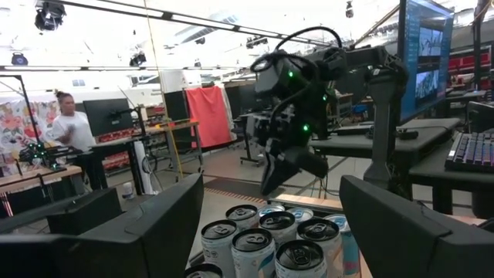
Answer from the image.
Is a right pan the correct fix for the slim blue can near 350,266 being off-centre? yes
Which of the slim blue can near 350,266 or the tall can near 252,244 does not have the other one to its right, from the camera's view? the slim blue can
